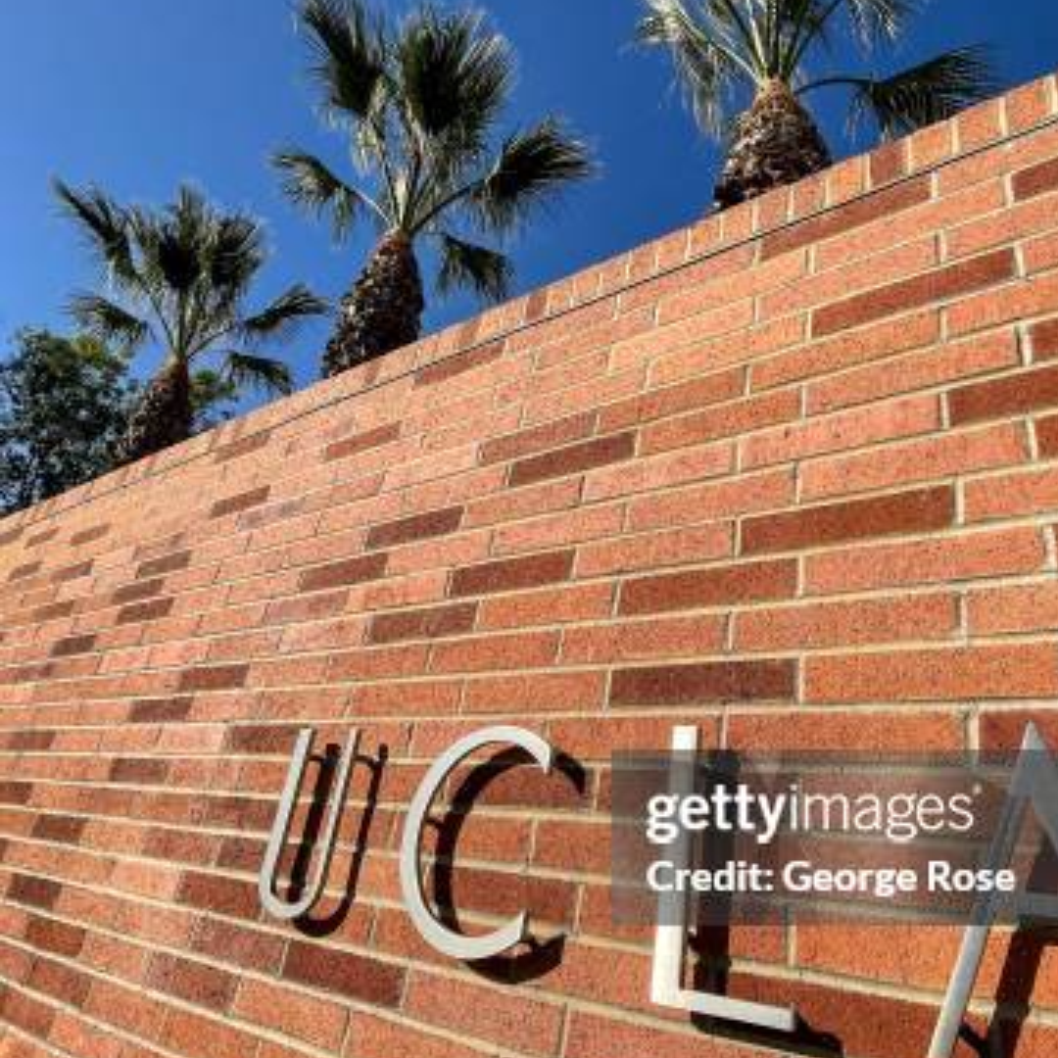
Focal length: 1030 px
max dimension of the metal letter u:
27 cm
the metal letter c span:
26 cm
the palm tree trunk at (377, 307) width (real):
36 cm
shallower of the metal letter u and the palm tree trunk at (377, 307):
the metal letter u
